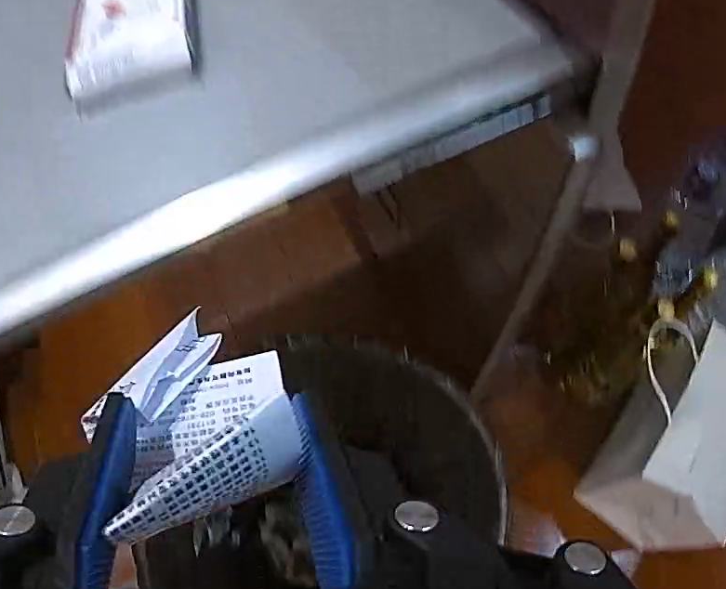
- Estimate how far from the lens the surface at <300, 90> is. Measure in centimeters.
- 26.4 centimeters
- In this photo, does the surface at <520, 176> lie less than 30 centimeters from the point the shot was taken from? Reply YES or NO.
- NO
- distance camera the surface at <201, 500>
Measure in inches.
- 3.9 inches
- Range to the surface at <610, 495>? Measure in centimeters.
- 73.3 centimeters
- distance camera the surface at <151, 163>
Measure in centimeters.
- 25.2 centimeters
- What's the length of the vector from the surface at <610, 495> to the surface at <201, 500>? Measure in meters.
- 0.786 meters
